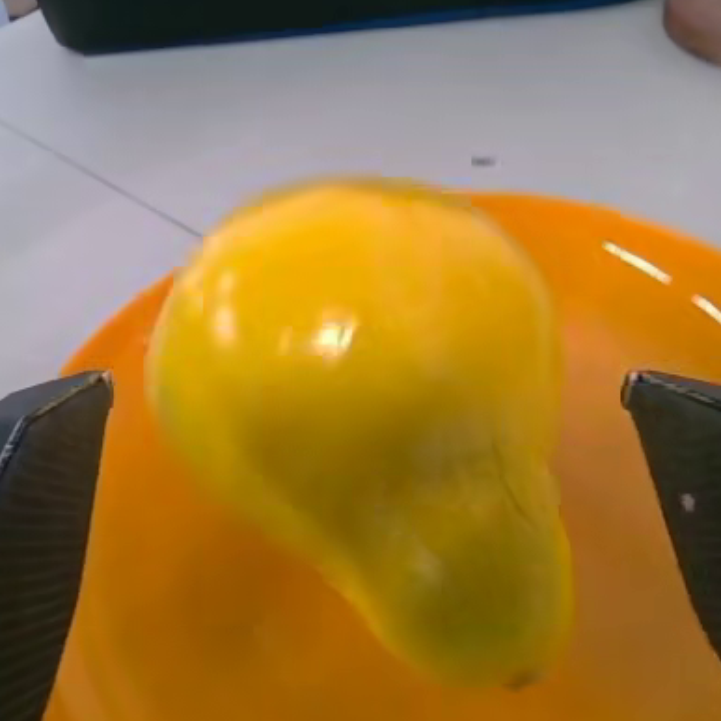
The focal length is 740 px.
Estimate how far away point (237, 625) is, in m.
0.154
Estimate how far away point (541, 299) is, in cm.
12.4
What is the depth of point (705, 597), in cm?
8.5
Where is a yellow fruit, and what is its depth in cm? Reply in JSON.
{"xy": [364, 414], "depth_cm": 10.6}
